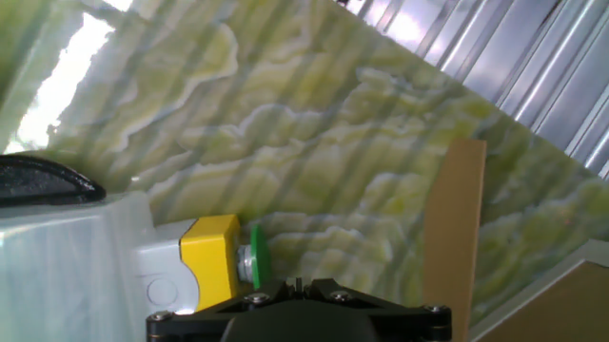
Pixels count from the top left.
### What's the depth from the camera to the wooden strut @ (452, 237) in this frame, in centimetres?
32.1 cm.

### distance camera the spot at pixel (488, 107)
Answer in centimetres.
37.2 cm.

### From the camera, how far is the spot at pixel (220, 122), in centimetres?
36.2 cm.

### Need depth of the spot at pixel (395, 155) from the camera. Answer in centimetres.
37.3 cm.

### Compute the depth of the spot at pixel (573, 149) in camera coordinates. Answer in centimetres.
38.3 cm.

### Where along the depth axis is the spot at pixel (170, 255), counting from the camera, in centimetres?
30.0 cm.

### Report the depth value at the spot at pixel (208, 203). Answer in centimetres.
37.1 cm.

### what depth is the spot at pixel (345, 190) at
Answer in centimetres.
37.5 cm.

